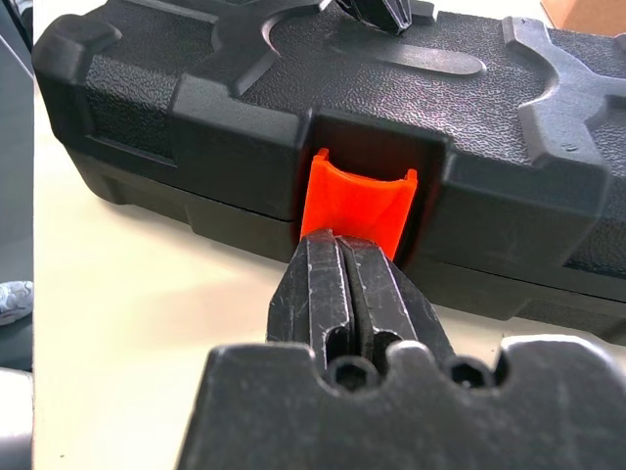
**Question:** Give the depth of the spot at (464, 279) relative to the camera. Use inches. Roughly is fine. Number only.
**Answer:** 5

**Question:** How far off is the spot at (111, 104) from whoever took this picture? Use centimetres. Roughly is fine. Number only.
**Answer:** 11

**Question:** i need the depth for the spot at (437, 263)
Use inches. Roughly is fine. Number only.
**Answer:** 4

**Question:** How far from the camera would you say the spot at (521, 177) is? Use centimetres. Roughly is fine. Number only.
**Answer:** 9

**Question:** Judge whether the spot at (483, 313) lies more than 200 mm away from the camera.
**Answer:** no

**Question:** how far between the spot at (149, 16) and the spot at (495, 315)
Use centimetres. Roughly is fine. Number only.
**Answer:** 16

